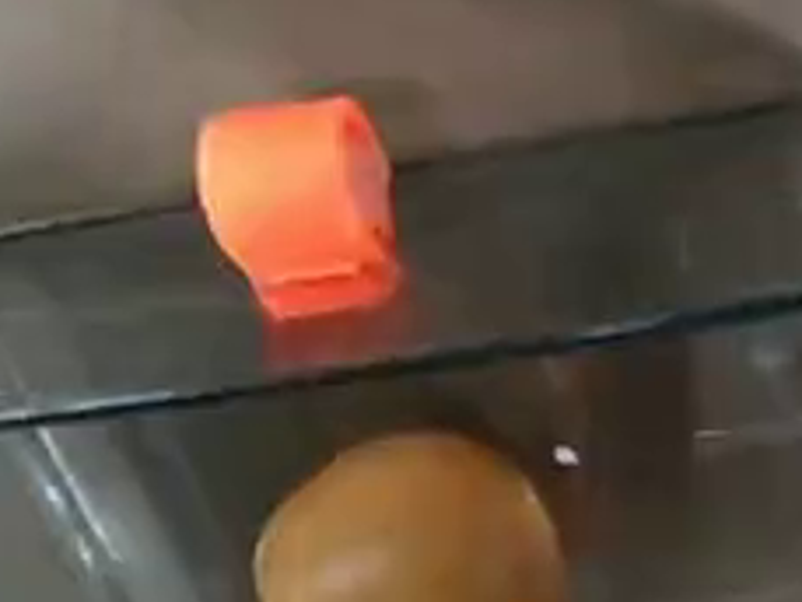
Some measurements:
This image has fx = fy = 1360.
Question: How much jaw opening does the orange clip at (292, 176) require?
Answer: 18 millimeters

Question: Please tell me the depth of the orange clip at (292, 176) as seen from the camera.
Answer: 127 millimeters

